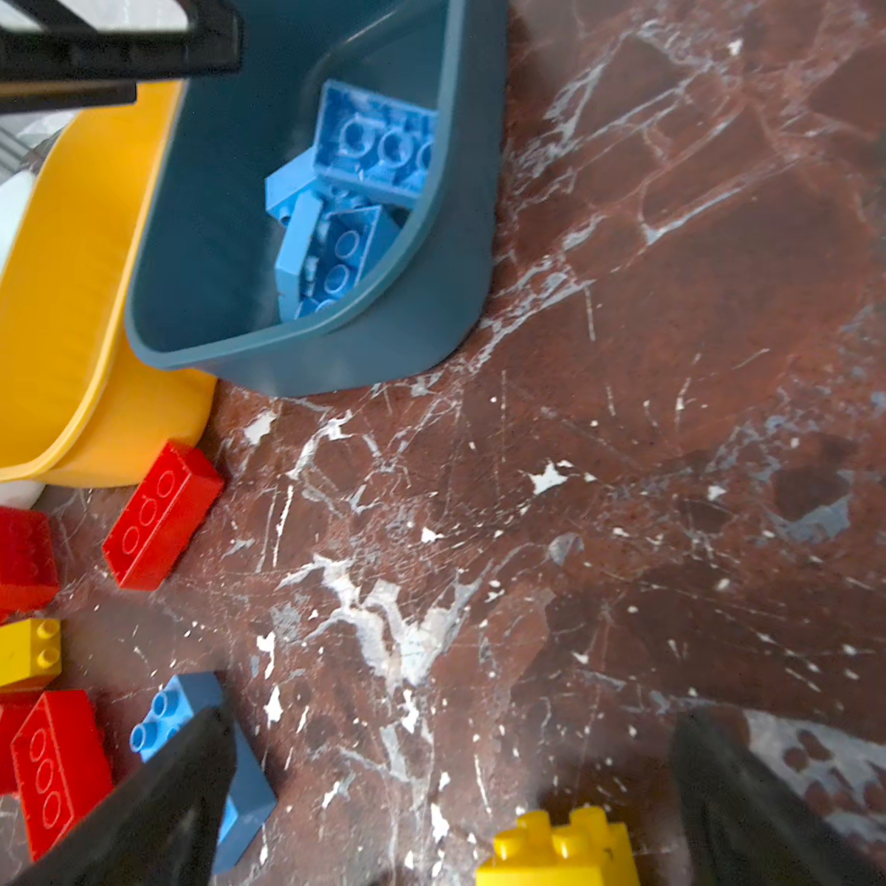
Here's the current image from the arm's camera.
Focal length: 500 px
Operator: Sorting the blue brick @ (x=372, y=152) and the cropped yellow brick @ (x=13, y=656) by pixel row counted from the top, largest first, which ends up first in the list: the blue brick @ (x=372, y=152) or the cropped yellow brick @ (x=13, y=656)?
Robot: the cropped yellow brick
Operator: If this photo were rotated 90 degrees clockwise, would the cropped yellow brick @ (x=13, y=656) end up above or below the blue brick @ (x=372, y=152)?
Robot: above
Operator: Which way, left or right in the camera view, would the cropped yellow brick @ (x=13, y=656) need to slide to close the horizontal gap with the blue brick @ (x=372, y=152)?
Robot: right
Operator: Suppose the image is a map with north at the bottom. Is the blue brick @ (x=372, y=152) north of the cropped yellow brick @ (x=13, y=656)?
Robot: no
